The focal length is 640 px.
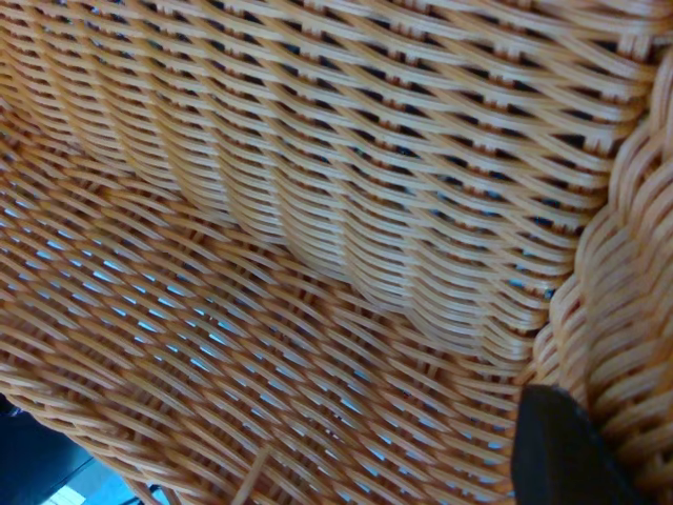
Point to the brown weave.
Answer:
(315, 210)

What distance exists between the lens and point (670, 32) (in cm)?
17.3
